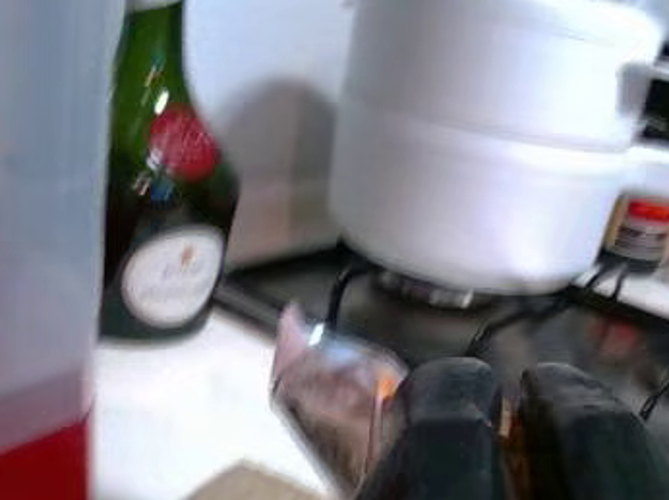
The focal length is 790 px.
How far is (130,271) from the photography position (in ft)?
1.213

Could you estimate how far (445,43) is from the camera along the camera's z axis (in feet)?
1.319

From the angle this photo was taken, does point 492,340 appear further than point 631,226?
No

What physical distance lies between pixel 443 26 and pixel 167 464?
25.0cm

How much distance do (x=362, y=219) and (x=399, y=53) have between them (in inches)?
3.72

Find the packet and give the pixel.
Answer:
(329,402)

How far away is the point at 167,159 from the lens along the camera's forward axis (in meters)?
0.372

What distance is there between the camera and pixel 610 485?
6.1cm

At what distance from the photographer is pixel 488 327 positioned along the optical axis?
0.472m

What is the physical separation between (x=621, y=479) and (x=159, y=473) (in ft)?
0.846

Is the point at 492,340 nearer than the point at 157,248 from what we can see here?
No

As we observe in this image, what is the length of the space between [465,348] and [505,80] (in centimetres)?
15.1

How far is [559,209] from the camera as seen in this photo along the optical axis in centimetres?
43.1

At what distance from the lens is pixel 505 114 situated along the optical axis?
0.405 meters

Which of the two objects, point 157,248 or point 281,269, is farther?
point 281,269

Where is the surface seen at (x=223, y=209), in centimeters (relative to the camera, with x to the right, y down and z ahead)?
(-5.4, -1.9, 40.0)

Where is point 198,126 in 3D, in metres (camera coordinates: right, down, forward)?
(-0.064, -0.058, 0.388)

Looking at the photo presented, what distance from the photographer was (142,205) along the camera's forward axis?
366 mm
